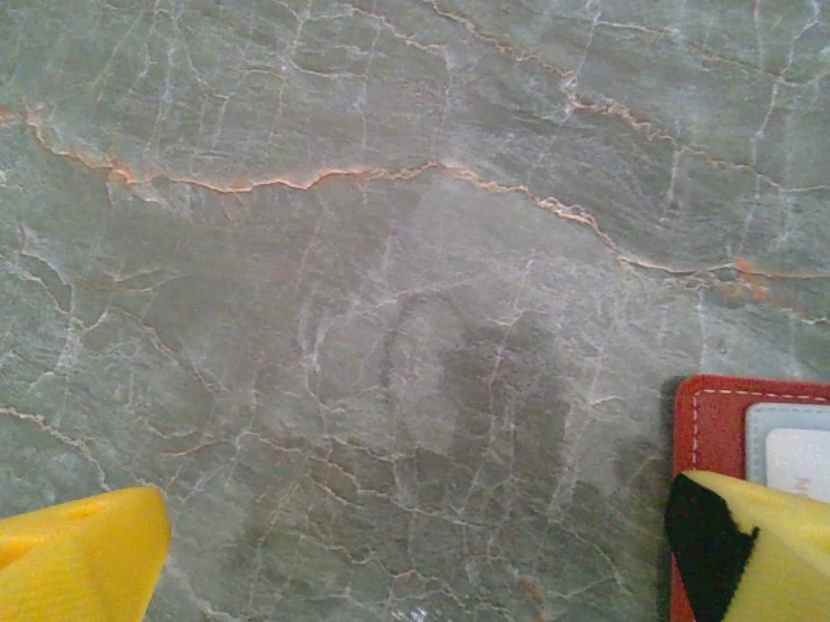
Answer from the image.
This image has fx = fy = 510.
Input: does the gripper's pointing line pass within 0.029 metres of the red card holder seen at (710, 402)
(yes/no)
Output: No
